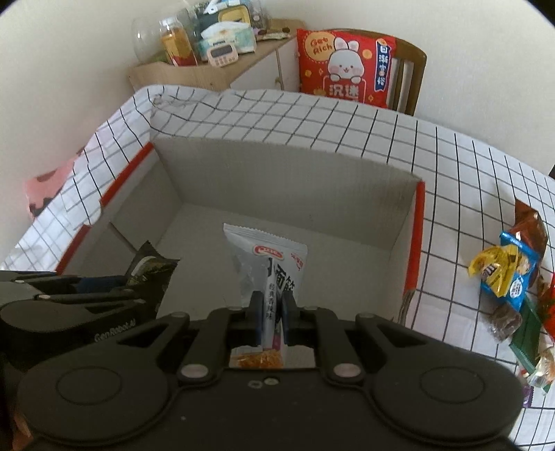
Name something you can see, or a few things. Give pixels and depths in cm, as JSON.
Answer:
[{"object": "white noodle-snack pouch", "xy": [265, 264], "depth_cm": 14.4}]

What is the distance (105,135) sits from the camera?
450 millimetres

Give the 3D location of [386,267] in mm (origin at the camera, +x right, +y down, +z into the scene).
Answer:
(117, 31, 246)

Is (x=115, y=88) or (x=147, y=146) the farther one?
(x=115, y=88)

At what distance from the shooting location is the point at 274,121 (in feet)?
1.357

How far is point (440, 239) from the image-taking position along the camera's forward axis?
256 millimetres

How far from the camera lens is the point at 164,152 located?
0.861 feet

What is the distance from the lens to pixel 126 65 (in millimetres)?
530

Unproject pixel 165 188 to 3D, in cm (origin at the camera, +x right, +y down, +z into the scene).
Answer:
(-13.1, -6.0, 29.3)

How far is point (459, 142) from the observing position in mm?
339

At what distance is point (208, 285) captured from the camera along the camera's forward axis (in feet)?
0.870

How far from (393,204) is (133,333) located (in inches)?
8.09

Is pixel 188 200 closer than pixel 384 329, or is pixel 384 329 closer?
pixel 384 329

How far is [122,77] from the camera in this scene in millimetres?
540

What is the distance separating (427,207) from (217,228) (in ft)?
0.858

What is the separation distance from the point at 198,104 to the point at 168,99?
9.3cm

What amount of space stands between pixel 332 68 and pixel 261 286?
889 mm

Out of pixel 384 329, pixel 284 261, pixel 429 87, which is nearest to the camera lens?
pixel 384 329
